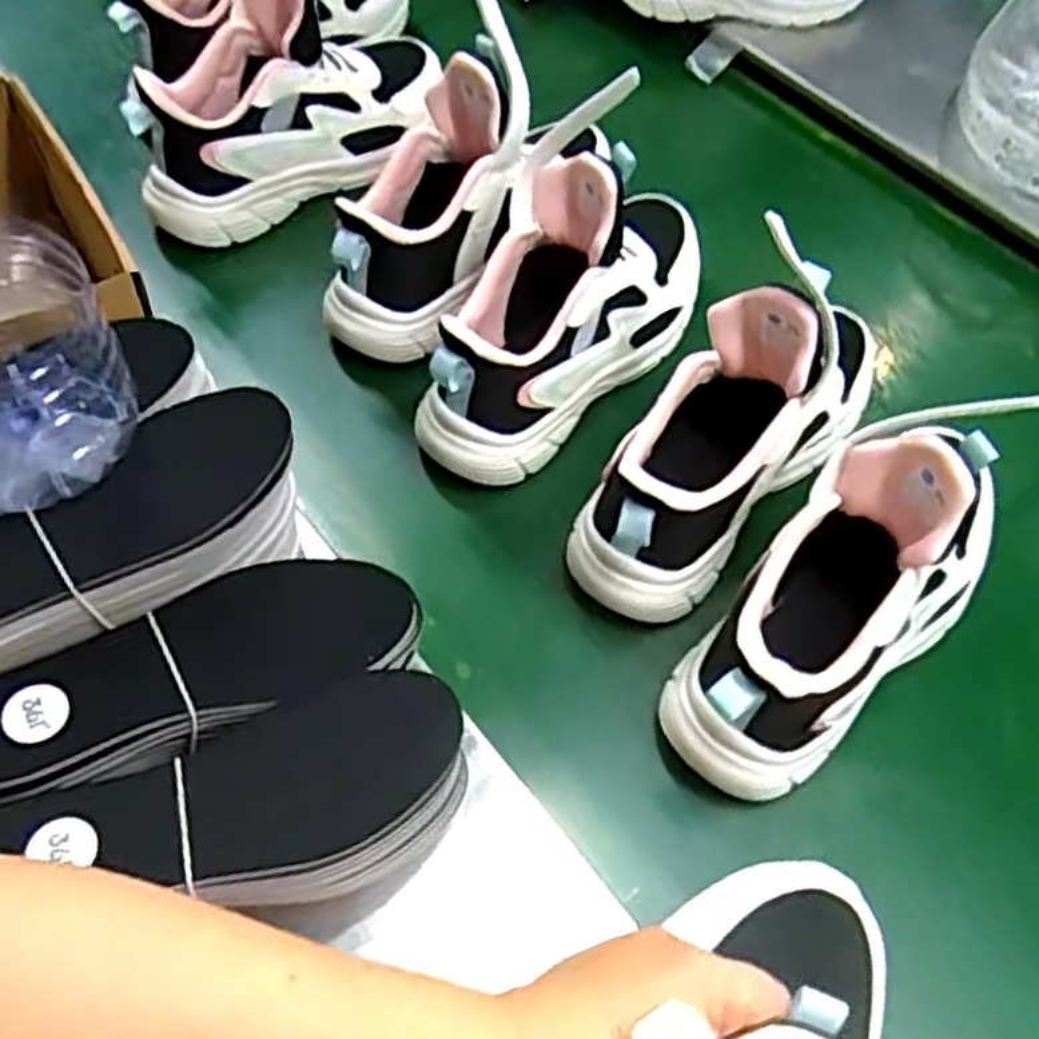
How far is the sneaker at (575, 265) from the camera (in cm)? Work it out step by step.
Opposite edges: (609, 99), (419, 447)
Real size across the line of sight ≈ 25.3 cm
Size in the image = √((609 − 419)² + (447 − 99)²) = 396 px
Focal length ≈ 970 px
Depth = focal length × real size ÷ size in the image = 970 × 25.3 ÷ 396 = 62.0 cm
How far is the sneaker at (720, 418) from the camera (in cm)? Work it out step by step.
Opposite edges: (831, 274), (614, 614)
Real size across the line of sight ≈ 22.6 cm
Size in the image = √((831 − 614)² + (614 − 274)²) = 403 px
Depth = focal length × real size ÷ size in the image = 970 × 22.6 ÷ 403 = 54.4 cm
